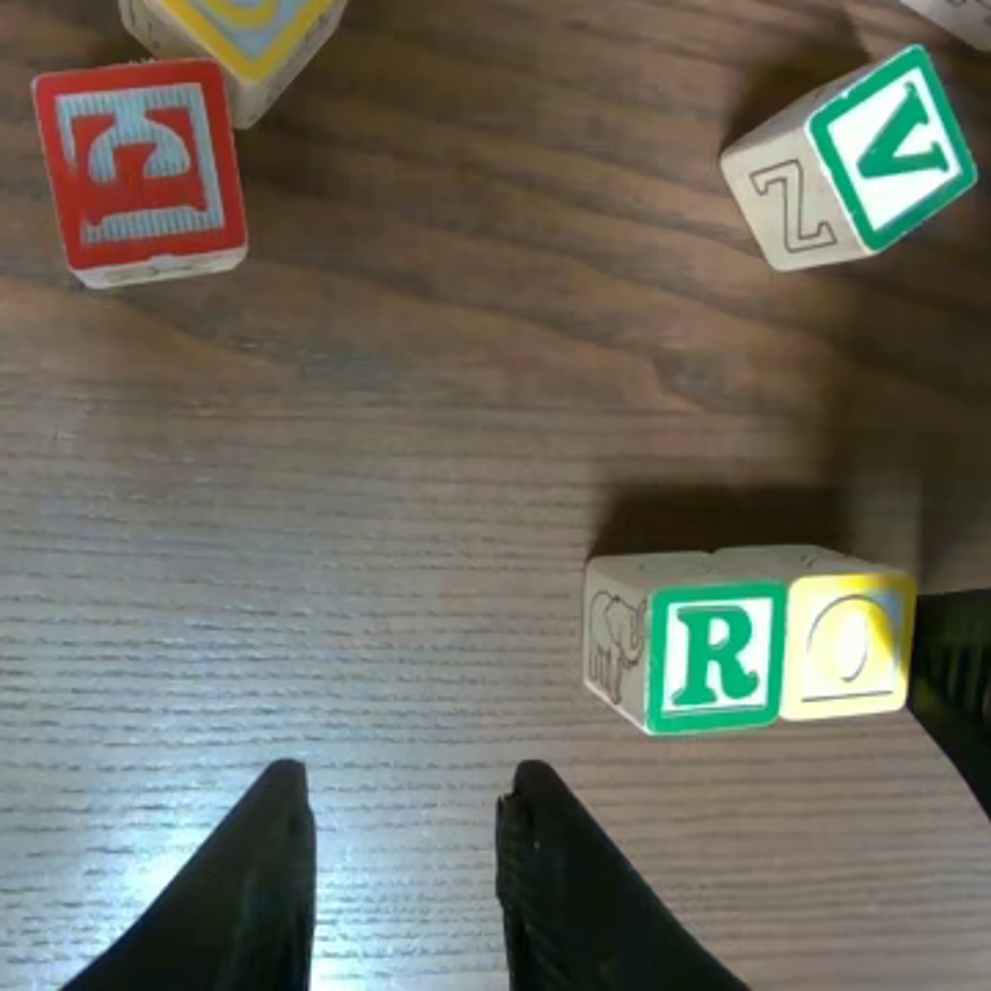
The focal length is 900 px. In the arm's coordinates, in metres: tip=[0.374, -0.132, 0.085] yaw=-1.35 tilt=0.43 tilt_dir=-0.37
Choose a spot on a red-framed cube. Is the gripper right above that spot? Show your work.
Red-framed cube: at (133, 119)
Going straight down, the gripper lands at: (283, 613)
Offset right in the image ≈ -0.027 m
Offset up in the image ≈ 0.087 m
Image right, in the arm's axes = (cos(yaw), sin(yaw)) = (cos(-1.35), sin(-1.35)) = (0.219, -0.976)
Image up, in the arm's axes = (-sin(yaw), cos(yaw)) = (0.976, 0.219)
Move = offset right * image right + offset up * image up = -0.027 * (0.219, -0.976) + 0.087 * (0.976, 0.219) = (0.079, 0.045) m
Goal = tip + move = (0.374, -0.132) + (0.079, 0.045) = (0.453, -0.087) m
Distance to move = sqrt(0.079^2 + 0.045^2) = 0.091 m
Lined up (within 0.02 m)? 0.091 >= 0.02, so no
